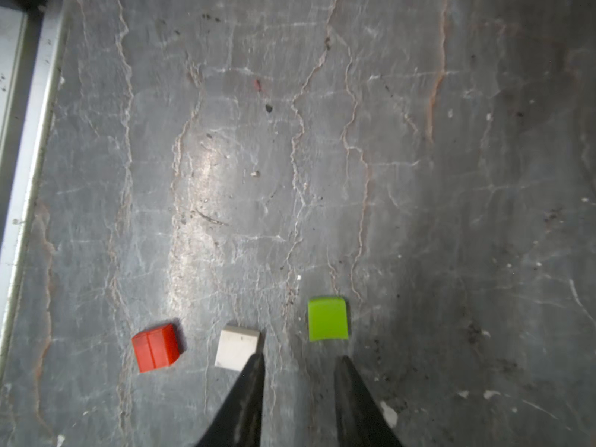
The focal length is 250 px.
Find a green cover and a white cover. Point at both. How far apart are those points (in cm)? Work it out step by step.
Green cover: at (328, 318), depth: about 11.8 cm
White cover: at (237, 346), depth: about 11.8 cm
Difference in the image plane: about 4.4 cm
Depth difference = 11.8 - 11.8 = 0.0 cm
Distance = sqrt(difference in the image plane^2 + depth difference^2) = sqrt(4.4^2 + 0.0^2) = 4.4 cm
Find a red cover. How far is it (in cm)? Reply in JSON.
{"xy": [155, 347], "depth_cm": 11.7}
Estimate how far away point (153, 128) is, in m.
0.123
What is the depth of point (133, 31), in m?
0.122
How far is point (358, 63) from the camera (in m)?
0.122
